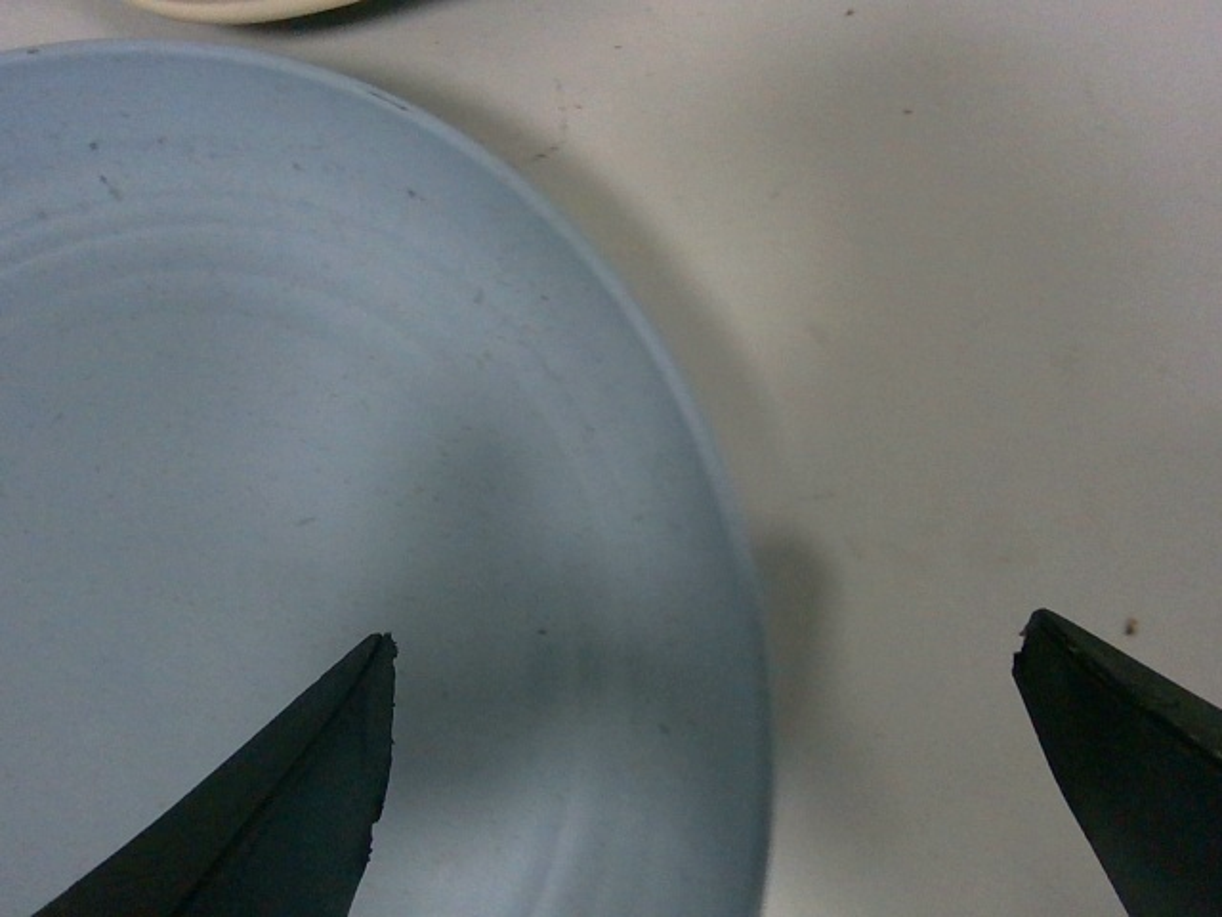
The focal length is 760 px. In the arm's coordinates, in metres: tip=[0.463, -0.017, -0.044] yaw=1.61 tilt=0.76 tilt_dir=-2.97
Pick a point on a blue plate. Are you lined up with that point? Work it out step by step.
Blue plate: pixel (329, 390)
Where the gripper would land if lowered vertically: (677, 638)
Error right in the picture ≈ -0.065 m
Error up in the picture ≈ 0.045 m
Picture right, in the arm's axes = (cos(yaw), sin(yaw)) = (cos(1.61), sin(1.61)) = (-0.039, 0.999)
Picture up, in the arm's axes = (-sin(yaw), cos(yaw)) = (-0.999, -0.039)
Move = error right × picture right + error up × picture up = -0.065 × (-0.039, 0.999) + 0.045 × (-0.999, -0.039) = (-0.042, -0.067) m
New position = tip + move = (0.463, -0.017) + (-0.042, -0.067) = (0.421, -0.084) m
Distance to move = √((-0.042)² + (-0.067)²) = 0.079 m
Lined up (within 0.02 m)? 0.079 ≥ 0.02, so no
